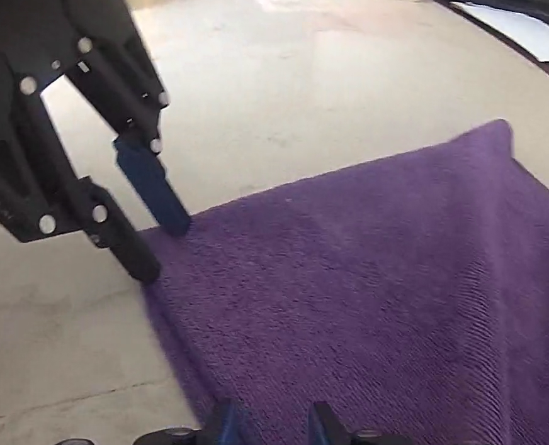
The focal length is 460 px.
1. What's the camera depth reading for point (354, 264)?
23.9 cm.
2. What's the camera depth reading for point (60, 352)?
18.8 cm.
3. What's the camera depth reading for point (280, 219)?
26.0 cm.
